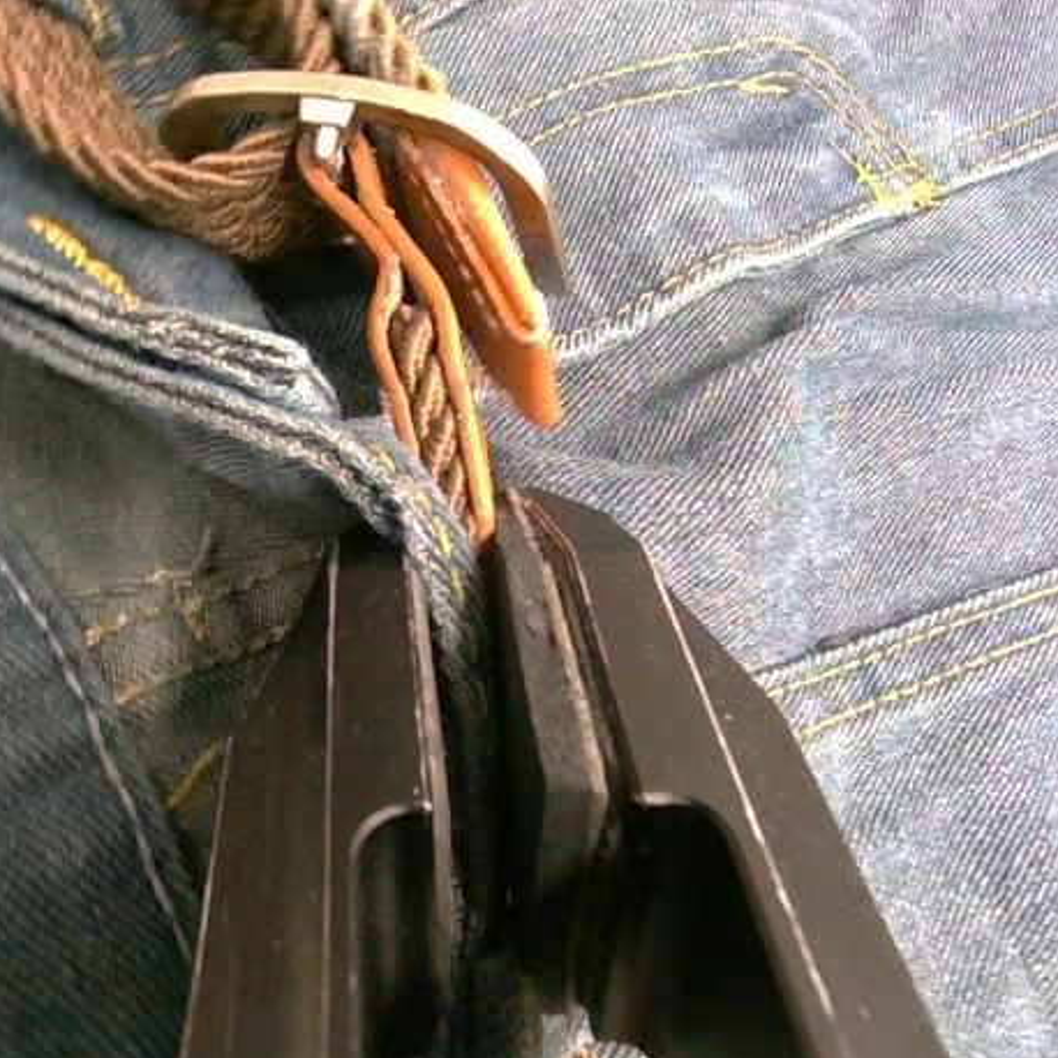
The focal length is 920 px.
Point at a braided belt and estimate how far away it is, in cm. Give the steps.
Pixel: (403, 181)
Edges: (198, 239), (393, 20)
Span in pixels = sqrt((393 - 198)^2 + (239 - 20)^2) = 293 px
Physical span ≈ 3.1 cm
Distance from the camera = focal length * physical span / span in pixels = 920 * 3.1 / 293 = 9.7 cm
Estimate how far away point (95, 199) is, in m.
0.092
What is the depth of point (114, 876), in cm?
8.3
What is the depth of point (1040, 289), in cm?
15.3
